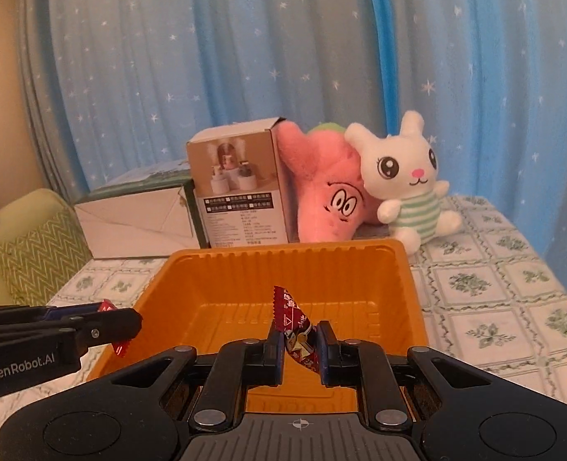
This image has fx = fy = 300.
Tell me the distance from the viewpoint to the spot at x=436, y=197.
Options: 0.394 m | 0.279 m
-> 0.394 m
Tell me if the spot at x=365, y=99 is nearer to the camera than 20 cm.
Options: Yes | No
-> No
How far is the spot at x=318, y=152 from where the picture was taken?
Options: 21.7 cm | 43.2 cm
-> 43.2 cm
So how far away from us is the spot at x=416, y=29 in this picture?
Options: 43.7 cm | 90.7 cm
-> 43.7 cm
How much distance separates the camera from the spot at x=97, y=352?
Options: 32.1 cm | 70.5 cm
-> 32.1 cm
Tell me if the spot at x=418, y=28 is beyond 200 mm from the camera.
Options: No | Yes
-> Yes
